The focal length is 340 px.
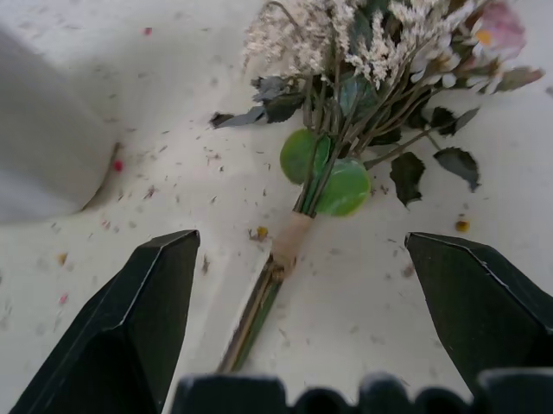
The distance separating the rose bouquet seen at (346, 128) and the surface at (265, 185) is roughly 61 mm.
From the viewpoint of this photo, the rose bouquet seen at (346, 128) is 165 mm away.
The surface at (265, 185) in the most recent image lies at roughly 203 mm from the camera.
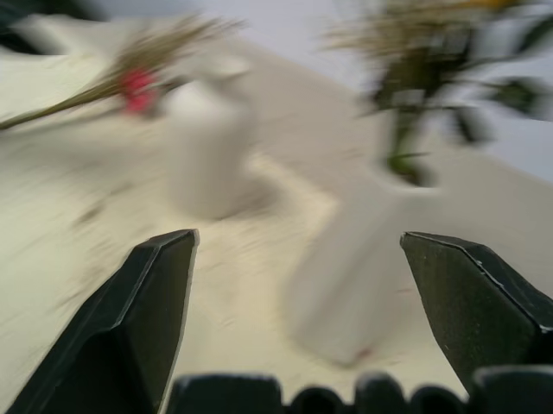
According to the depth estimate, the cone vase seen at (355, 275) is 189 mm from the camera.
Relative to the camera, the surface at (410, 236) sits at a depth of 104 mm.
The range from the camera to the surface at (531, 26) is 130 mm.
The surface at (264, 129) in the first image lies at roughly 216 mm from the camera.
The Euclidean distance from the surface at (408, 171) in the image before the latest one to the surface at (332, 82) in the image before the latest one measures 72 mm.
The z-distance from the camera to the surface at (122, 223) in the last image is 287 mm.
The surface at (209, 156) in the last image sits 273 mm from the camera.
